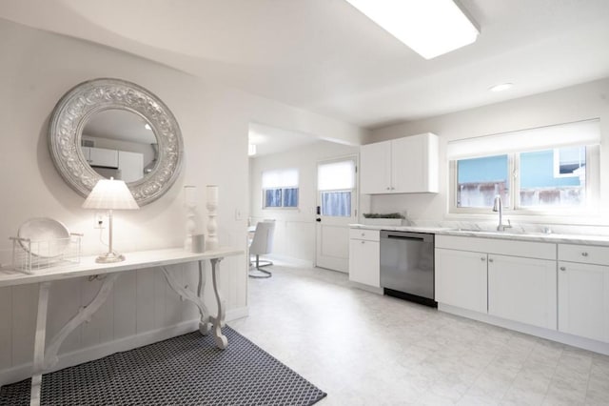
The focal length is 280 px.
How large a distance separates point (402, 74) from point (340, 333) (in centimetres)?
243

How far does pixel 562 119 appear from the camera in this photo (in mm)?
2846

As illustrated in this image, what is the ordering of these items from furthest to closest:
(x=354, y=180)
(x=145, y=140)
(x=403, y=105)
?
(x=354, y=180)
(x=403, y=105)
(x=145, y=140)

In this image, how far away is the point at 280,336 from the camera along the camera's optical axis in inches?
98.8

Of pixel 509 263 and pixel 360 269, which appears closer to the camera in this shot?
pixel 509 263

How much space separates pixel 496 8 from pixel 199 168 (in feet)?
8.25

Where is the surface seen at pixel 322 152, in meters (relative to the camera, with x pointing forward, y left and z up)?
(5.40, -0.34, 0.97)

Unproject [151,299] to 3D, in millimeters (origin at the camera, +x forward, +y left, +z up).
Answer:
(2395, 1291, -816)

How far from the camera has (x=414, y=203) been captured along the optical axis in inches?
156

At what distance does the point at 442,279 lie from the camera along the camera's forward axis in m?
3.09

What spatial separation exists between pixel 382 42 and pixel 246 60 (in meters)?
1.09

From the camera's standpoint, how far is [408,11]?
1.66 metres

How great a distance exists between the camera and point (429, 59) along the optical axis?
2299 millimetres

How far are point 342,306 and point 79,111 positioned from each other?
3.02 meters

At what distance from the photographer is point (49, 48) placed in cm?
196

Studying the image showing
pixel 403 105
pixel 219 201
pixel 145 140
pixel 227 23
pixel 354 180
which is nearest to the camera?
pixel 227 23

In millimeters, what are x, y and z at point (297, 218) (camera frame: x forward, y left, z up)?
(5832, 147, -323)

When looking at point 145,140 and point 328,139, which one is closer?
point 145,140

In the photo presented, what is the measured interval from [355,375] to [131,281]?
1.86 m

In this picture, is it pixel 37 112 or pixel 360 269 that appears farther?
pixel 360 269

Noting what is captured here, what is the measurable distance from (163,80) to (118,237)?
1376 millimetres

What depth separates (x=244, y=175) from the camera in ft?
9.87

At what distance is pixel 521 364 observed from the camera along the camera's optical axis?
208cm
